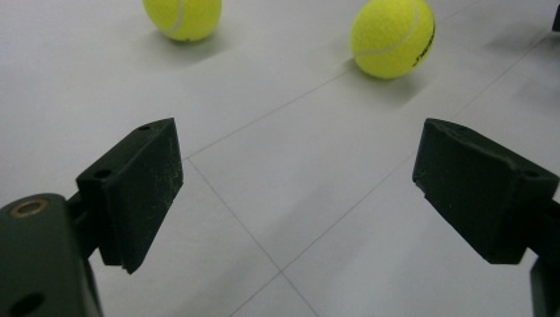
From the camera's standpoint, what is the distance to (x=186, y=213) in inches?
5.92

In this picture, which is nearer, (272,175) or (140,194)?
(140,194)

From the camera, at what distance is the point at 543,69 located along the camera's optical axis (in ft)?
0.952

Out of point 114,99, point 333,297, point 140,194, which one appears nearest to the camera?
point 140,194

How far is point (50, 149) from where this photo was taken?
0.548 ft

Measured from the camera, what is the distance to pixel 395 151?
0.197 metres

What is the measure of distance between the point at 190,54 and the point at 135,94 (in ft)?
0.209

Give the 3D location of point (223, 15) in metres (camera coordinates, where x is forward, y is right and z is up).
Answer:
(0.292, -0.056, 0.147)

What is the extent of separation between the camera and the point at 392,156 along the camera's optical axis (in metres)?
0.194

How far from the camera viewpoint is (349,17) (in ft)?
1.044

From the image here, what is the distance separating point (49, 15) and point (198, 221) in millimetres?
277

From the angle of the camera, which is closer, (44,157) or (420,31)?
(44,157)

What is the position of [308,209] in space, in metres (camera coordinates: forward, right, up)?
(0.161, 0.017, -0.029)

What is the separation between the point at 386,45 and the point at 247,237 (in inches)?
6.72

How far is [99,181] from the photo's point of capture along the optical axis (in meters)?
0.064

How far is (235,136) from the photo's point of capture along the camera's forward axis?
0.187 m

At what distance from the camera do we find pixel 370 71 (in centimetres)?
23.7

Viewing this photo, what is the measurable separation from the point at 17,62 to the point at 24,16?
0.079m

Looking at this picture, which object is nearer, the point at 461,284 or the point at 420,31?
the point at 461,284

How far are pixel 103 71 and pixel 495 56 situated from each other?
375 millimetres

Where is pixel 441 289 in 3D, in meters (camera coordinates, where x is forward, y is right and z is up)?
(0.142, 0.082, -0.066)

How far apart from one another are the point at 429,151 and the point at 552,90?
28.1 centimetres

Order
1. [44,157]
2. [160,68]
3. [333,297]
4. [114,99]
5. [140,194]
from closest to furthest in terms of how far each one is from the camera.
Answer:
1. [140,194]
2. [333,297]
3. [44,157]
4. [114,99]
5. [160,68]
